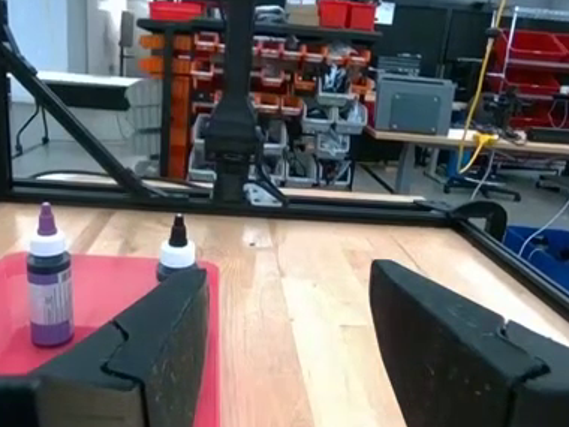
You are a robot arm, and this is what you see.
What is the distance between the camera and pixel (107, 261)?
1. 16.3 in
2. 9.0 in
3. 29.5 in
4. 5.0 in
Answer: 1. 16.3 in
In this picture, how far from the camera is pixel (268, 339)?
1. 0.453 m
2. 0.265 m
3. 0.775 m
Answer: 1. 0.453 m
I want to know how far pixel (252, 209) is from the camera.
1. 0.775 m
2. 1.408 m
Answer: 1. 0.775 m
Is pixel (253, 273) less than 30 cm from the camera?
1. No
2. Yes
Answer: 1. No
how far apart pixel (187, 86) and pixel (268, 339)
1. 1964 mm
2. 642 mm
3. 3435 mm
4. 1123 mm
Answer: 1. 1964 mm
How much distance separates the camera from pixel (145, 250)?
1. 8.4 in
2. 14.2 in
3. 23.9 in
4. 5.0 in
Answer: 3. 23.9 in
